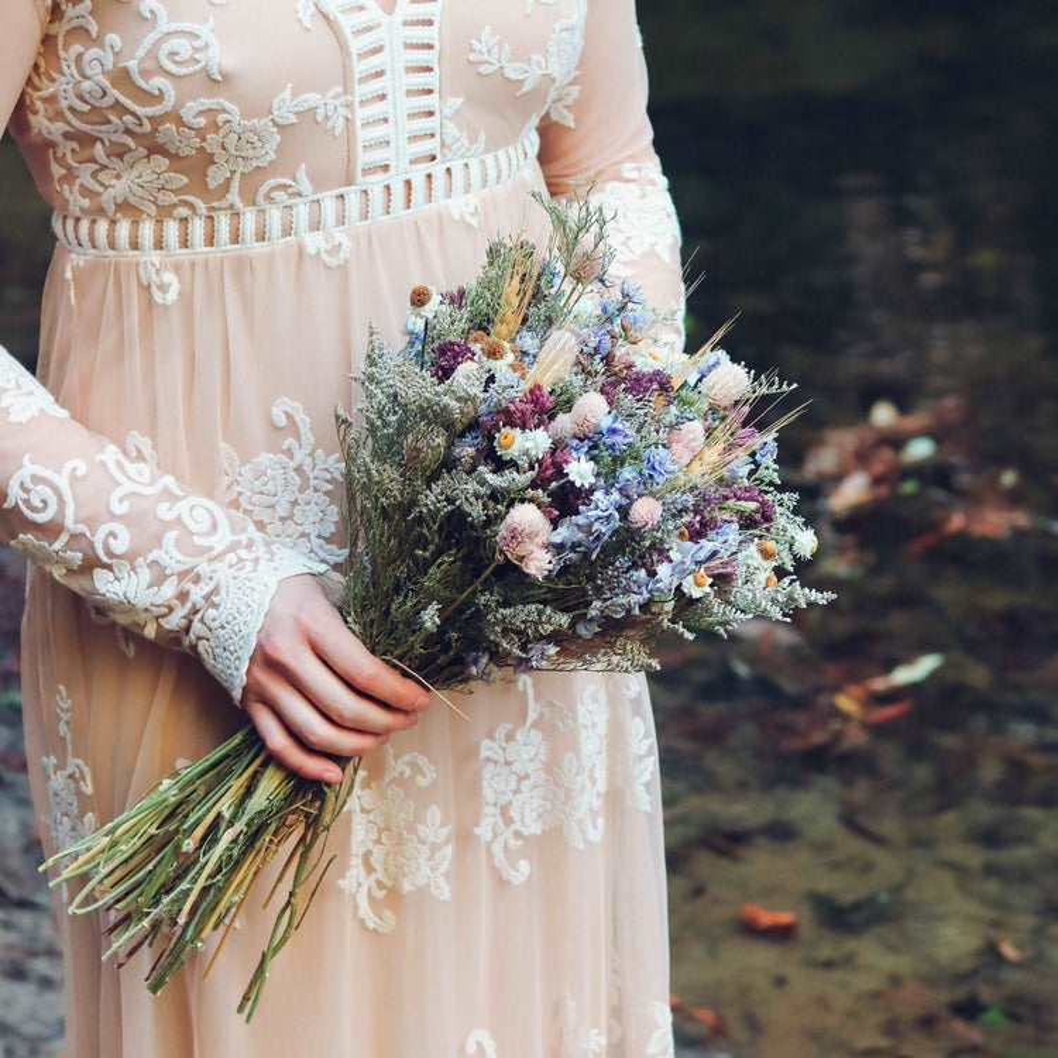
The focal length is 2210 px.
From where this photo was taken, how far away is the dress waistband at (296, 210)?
About 133.3 cm
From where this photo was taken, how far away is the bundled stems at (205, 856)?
About 128.6 cm
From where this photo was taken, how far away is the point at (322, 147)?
About 131.5 cm
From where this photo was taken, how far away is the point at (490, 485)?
About 120.6 cm
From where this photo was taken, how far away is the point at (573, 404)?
About 123.6 cm
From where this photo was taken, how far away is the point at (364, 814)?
About 142.7 cm
